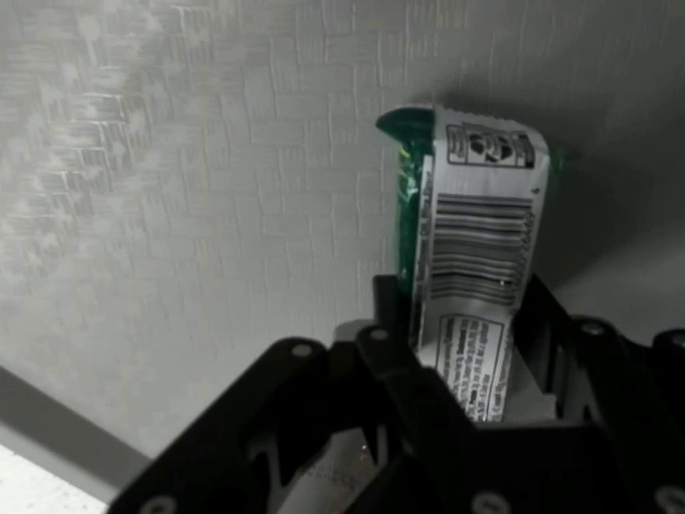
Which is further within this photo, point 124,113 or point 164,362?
point 164,362

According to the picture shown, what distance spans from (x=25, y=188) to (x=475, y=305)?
0.508ft

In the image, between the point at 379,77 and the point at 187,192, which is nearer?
the point at 379,77

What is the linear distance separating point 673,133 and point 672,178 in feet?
0.050

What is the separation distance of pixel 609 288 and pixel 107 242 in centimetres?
18.1

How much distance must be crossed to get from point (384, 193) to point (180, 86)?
0.237 feet

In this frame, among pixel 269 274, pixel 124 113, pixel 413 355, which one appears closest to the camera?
pixel 413 355

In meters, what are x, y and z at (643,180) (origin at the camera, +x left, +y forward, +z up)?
(-0.098, 0.166, 0.025)

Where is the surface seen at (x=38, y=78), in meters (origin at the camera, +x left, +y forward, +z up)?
(0.094, 0.165, 0.056)

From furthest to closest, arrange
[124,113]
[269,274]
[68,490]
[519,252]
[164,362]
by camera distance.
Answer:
[68,490] → [164,362] → [269,274] → [124,113] → [519,252]

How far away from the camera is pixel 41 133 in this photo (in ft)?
0.566

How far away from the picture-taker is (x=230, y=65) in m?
0.159

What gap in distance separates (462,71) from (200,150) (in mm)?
86

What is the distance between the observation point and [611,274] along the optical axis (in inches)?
7.17

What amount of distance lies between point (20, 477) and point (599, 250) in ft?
0.907

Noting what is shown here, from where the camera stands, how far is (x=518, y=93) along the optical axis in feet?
0.512

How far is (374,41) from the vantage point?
152mm

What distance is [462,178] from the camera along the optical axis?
13.3 cm

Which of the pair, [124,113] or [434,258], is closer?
[434,258]

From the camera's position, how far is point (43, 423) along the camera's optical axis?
8.76 inches

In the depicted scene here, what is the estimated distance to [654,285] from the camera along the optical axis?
0.183 meters

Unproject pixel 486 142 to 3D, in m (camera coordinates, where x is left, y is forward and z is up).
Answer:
(-0.037, 0.132, 0.029)

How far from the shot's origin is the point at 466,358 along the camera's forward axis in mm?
154
